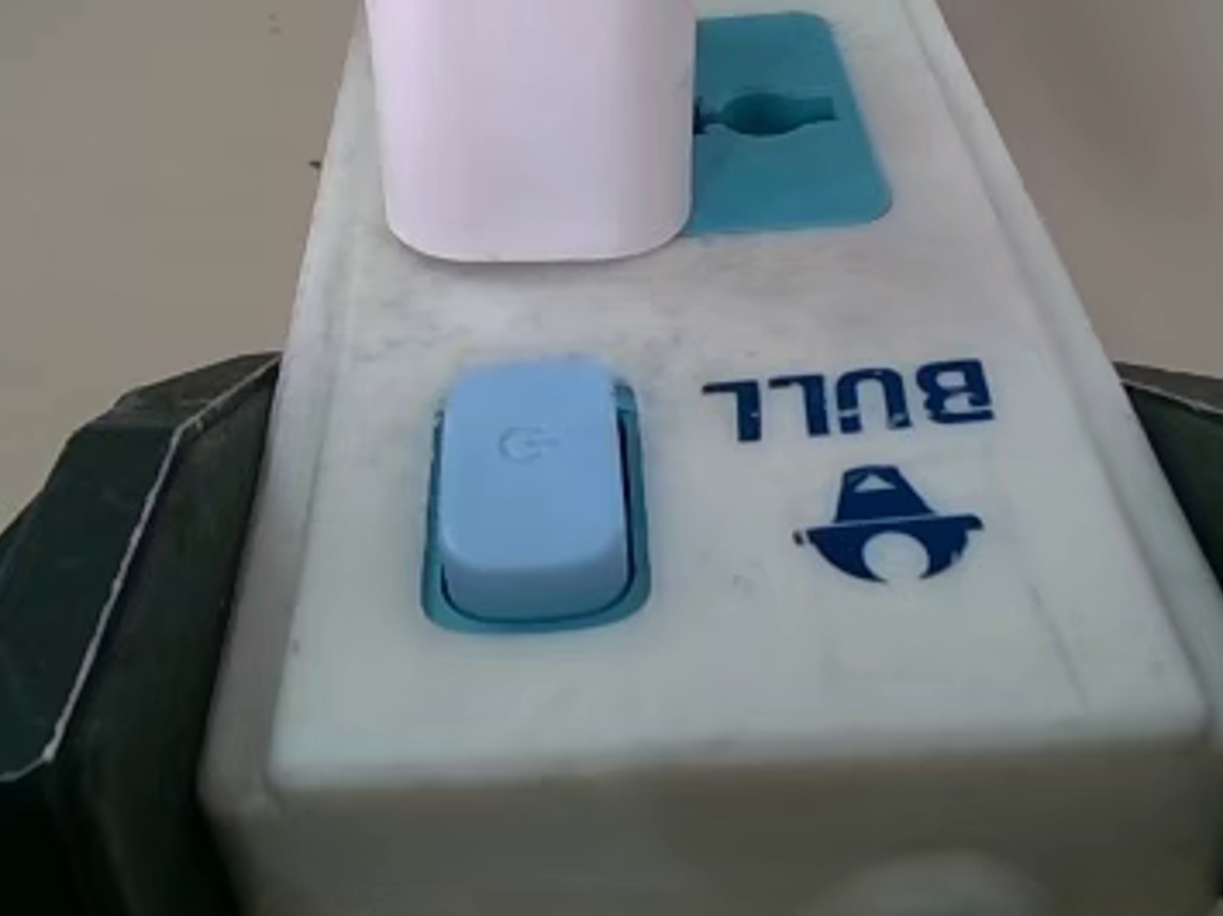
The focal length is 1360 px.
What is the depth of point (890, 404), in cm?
8.4
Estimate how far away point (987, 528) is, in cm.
7.7
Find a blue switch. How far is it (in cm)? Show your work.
Location: (528, 487)
Endpoints: (432, 494), (632, 494)
Size in pixels = 632 − 432 = 200 px
Physical size ≈ 1.1 cm
Distance = focal length × physical size / size in pixels = 1360 × 1.1 / 200 = 7.5 cm
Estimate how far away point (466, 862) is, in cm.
7.0
